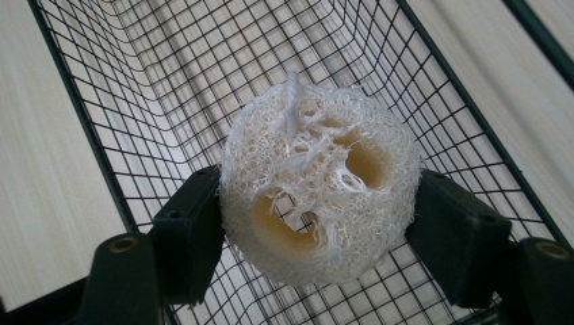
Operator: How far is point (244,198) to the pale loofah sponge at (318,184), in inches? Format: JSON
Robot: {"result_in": 0.8}
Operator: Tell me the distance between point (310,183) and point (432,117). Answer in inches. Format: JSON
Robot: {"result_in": 5.8}
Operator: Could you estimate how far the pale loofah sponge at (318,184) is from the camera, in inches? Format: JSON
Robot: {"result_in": 2.9}
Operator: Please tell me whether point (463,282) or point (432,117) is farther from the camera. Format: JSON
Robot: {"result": "point (432,117)"}
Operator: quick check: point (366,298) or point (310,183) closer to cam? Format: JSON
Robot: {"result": "point (310,183)"}
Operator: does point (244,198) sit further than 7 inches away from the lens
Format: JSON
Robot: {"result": false}
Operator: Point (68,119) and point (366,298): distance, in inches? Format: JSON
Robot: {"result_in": 9.9}
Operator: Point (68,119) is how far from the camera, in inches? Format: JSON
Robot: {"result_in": 8.8}
